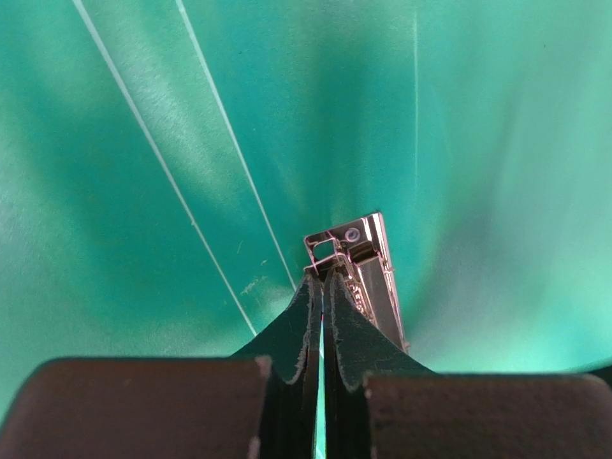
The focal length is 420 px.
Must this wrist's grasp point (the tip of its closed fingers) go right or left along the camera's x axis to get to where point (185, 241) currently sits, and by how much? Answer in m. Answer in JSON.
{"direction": "left", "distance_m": 0.043}

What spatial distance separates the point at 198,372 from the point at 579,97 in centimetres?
17.5

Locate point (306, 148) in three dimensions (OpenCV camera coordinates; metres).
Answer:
(0.000, -0.025, 0.126)

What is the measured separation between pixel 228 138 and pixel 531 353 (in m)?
0.21

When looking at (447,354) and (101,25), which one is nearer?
(101,25)

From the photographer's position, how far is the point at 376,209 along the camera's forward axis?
0.15 metres

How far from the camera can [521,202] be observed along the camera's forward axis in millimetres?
170

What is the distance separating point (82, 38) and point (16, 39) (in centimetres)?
1.3

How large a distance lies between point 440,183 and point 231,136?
7.9 centimetres

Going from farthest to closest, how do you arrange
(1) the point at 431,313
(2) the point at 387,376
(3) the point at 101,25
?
(1) the point at 431,313, (3) the point at 101,25, (2) the point at 387,376

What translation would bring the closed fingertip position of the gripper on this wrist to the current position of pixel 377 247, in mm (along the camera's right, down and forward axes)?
(21, -14, 4)

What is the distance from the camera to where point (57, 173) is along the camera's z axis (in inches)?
4.19

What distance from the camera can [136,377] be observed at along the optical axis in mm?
34

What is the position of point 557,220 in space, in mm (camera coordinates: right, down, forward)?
(116, -4, 184)

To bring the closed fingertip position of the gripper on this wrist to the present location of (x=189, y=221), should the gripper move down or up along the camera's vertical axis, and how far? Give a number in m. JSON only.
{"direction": "up", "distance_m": 0.023}

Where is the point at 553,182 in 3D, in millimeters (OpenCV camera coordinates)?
(105, -20, 171)

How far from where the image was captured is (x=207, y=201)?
0.12 metres

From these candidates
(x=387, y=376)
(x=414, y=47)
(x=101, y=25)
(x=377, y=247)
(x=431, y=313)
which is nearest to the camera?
(x=387, y=376)

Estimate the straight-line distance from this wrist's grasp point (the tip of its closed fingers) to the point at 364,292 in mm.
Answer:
19

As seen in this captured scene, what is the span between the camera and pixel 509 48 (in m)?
0.13

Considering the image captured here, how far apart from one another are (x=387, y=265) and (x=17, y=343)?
123 millimetres

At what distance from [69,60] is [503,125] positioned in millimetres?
136

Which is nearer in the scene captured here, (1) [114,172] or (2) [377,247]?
(1) [114,172]

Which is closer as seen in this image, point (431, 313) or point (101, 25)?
point (101, 25)

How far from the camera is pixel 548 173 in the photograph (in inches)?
6.58

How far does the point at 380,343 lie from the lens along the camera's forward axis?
8.6cm

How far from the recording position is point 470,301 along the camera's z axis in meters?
0.19
